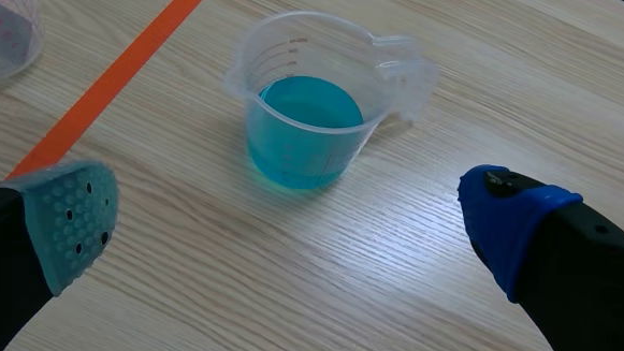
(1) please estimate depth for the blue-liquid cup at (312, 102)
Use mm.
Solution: 290 mm.
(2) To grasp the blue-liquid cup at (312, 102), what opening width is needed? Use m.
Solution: 0.106 m.
